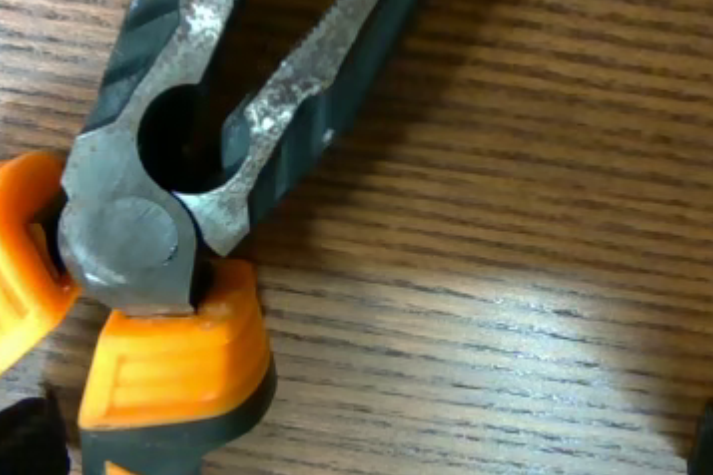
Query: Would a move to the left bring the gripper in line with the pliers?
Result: yes
